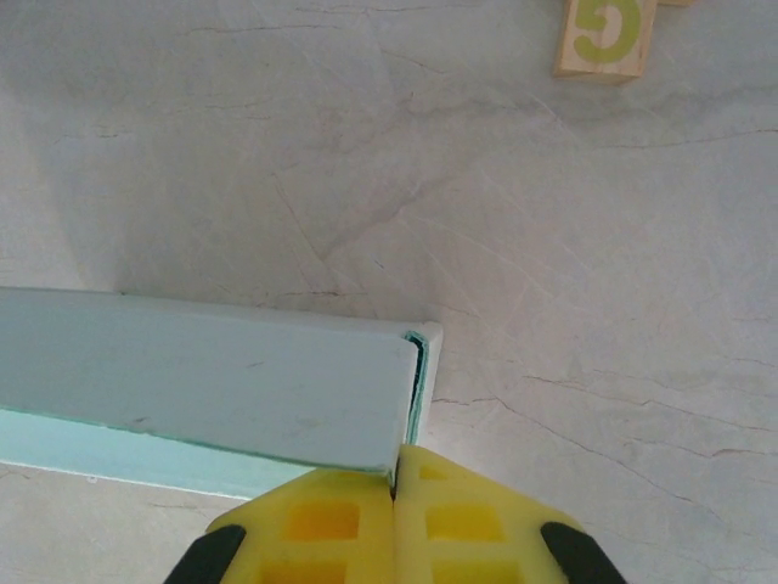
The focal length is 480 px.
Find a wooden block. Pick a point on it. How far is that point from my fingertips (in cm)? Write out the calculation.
Where the fingertips would meet: pixel (391, 473), depth ≈ 9.3 cm
Wooden block: pixel (605, 33), depth ≈ 16.8 cm
Forward = object depth - fingertip depth = 16.8 - 9.3 = 7.5 cm
Right of the fingertips ≈ 7.7 cm
Down from the fingertips ≈ -12.7 cm
Straight-line distance = √(forward² + right² + down²) = √(7.5² + 7.7² + (-12.7)²) = 16.6 cm
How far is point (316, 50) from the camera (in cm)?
19.7
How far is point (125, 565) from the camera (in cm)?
24.6
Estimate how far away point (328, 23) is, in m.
0.20
